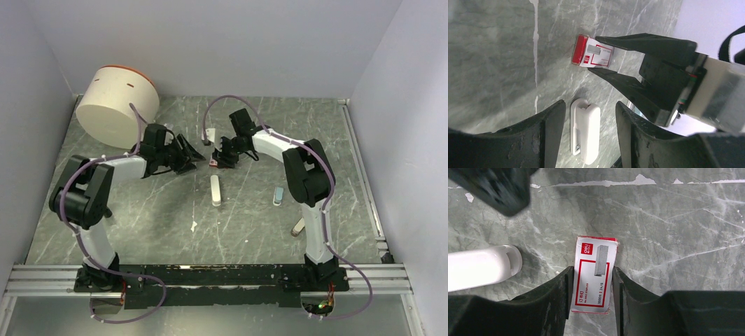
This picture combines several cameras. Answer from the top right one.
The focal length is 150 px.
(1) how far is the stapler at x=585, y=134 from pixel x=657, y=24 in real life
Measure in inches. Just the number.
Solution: 14.1
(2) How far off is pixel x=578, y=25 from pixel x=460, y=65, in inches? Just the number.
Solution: 4.9
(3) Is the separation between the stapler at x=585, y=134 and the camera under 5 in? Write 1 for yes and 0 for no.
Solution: 0
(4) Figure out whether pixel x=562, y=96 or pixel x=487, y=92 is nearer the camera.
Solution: pixel x=487, y=92
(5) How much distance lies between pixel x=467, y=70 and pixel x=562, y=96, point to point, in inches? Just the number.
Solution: 4.2
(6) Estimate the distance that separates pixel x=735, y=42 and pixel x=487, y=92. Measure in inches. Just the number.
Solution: 28.9
